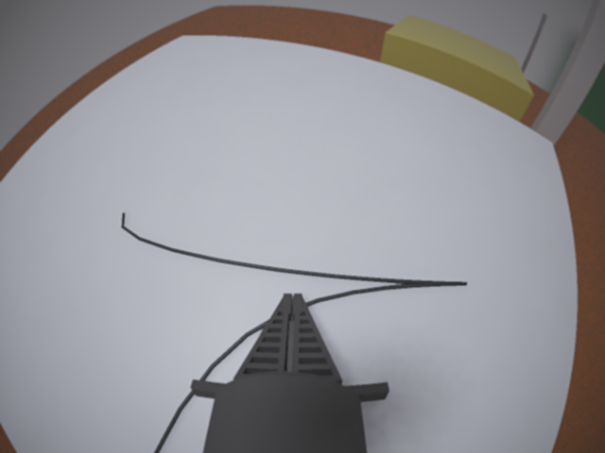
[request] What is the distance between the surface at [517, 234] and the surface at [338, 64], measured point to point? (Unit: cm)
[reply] 34.3 cm.
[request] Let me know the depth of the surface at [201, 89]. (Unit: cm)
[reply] 33.0 cm.
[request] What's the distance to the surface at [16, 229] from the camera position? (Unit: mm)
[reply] 206 mm.
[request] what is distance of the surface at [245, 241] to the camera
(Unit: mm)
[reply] 202 mm.
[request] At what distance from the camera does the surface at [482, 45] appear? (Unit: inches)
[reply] 37.5 in.
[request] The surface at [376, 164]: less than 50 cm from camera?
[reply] Yep.
